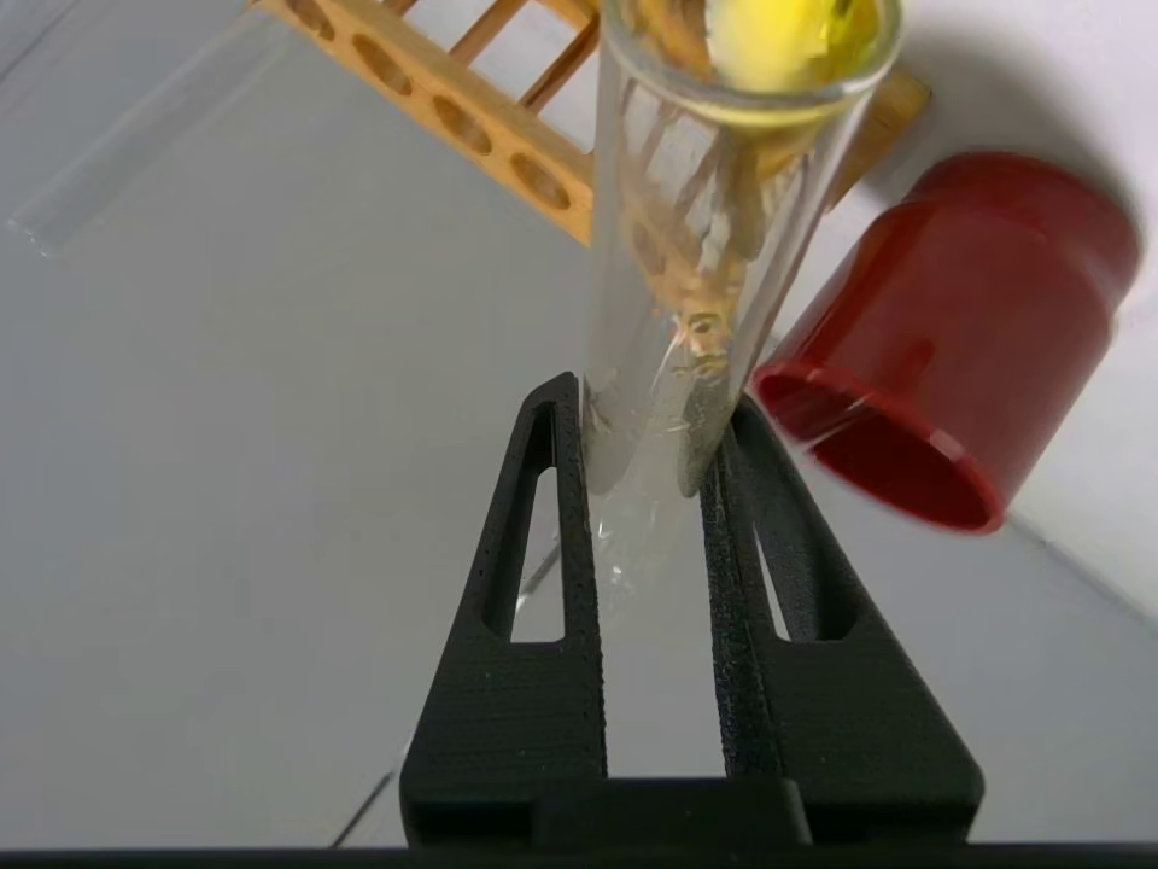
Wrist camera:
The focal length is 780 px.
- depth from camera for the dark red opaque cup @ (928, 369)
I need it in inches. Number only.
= 7.9
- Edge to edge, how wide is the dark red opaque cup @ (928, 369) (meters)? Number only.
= 0.073
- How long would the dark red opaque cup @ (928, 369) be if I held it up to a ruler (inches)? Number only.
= 4.4
